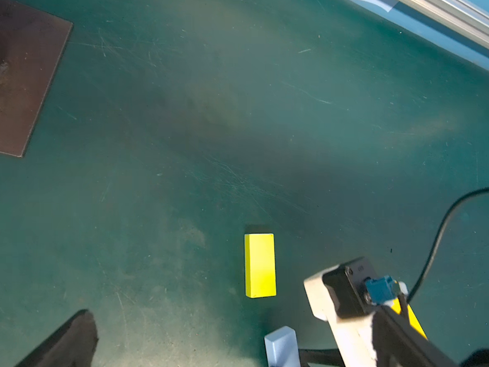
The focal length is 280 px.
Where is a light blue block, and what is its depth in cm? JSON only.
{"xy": [280, 341], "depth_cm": 26.4}
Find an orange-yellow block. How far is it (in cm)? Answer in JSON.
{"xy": [258, 243], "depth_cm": 29.2}
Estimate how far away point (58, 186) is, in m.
0.251
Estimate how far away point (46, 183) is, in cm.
24.8
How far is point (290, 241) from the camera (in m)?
0.322
